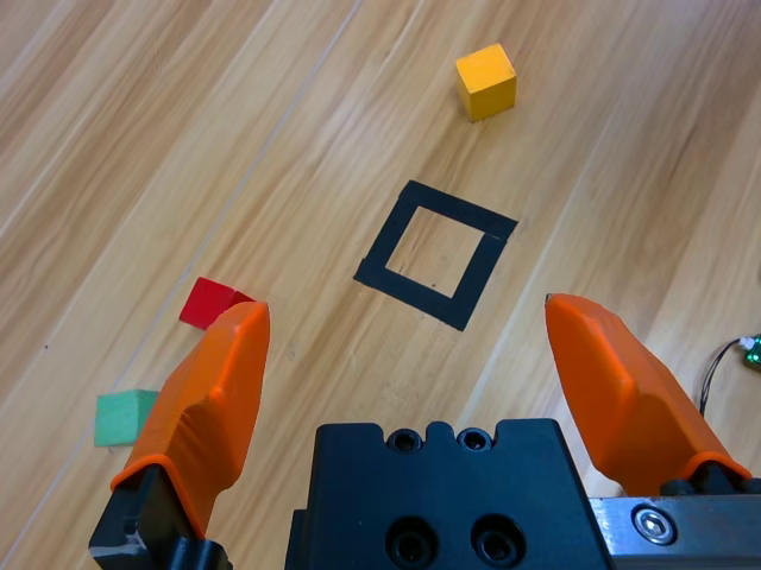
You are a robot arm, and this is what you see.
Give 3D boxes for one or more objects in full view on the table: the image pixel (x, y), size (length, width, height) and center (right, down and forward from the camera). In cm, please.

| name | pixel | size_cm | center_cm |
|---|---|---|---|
| yellow cube | [486, 84] | [4.5, 4.2, 3.9] | [8.9, -16.9, 40.3] |

